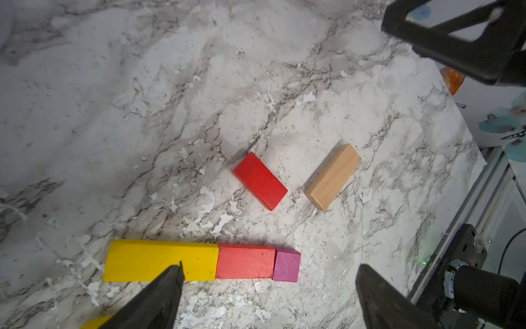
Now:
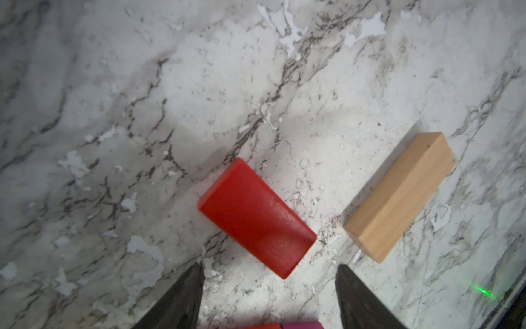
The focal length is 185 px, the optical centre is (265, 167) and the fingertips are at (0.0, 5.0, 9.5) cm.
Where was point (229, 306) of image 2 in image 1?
[244, 230]
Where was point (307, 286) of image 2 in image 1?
[286, 226]
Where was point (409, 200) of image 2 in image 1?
[336, 177]
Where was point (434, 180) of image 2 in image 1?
[350, 167]
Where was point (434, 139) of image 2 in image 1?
[346, 147]
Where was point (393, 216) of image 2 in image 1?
[328, 184]
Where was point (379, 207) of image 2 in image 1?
[319, 180]
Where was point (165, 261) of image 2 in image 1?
[215, 200]
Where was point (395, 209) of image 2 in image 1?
[329, 180]
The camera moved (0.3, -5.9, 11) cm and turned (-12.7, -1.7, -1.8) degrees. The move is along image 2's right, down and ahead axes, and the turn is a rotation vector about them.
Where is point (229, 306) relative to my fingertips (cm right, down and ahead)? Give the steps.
Same point in image 1: (244, 230)
Lens distortion: small
Corrected for the turn = (244, 230) rotated by (12.7, 1.7, 1.8) degrees = (249, 186)
Shift in y = 186 - 306 = -120 px
Pixels from centre = 186 - 167 = 19 px
Depth = (focal length * move down - pixels from centre * move ahead) / shift = (185 * (-5.9) - 19 * 11) / (-120) = (-1091.5 - 209) / (-120) = -1300.5 / (-120) = 10.8 cm
Right of the camera ≈ -2.1 cm
Down from the camera ≈ 7.6 cm
From the fingertips = (right, down, depth) - fingertips = (-2.1, 7.6, 10.8) - (0.0, 5.0, 9.5) = (-2.1, 2.6, 1.3) cm
Between the fingers? no
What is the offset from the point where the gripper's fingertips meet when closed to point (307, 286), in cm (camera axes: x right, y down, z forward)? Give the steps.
Same point in image 1: (286, 226)
Lens distortion: small
Corrected for the turn = (286, 226) rotated by (12.7, 1.7, 1.8) degrees = (289, 184)
Shift in y = 184 - 286 = -102 px
Pixels from centre = 184 - 167 = 17 px
Depth = (focal length * move down - pixels from centre * move ahead) / shift = (185 * (-5.9) - 17 * 11) / (-102) = (-1091.5 - 187) / (-102) = -1278.5 / (-102) = 12.5 cm
Right of the camera ≈ 2.8 cm
Down from the camera ≈ 7.5 cm
From the fingertips = (right, down, depth) - fingertips = (2.8, 7.5, 12.5) - (0.0, 5.0, 9.5) = (2.8, 2.5, 3.0) cm
Between the fingers? no
